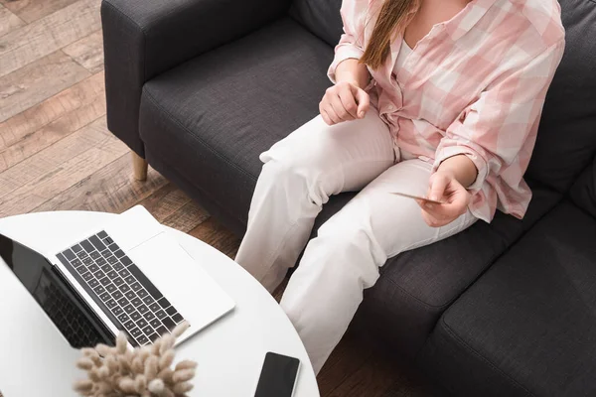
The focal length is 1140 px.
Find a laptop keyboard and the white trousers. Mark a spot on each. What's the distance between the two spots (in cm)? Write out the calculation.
Laptop keyboard: pixel (120, 289), depth ≈ 224.4 cm
White trousers: pixel (344, 231), depth ≈ 239.0 cm
Difference in the image plane ≈ 46.0 cm
Depth difference = 239.0 - 224.4 = 14.6 cm
Total distance = √(difference in the image plane² + depth difference²) = √(46.0² + 14.6²) = 48.3 cm
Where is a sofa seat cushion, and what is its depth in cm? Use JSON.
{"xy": [233, 108], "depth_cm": 272.8}
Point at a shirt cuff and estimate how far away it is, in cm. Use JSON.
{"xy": [471, 156], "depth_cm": 238.4}
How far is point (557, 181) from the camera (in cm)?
266.0
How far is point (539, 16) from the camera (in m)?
2.333
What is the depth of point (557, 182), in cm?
266.2
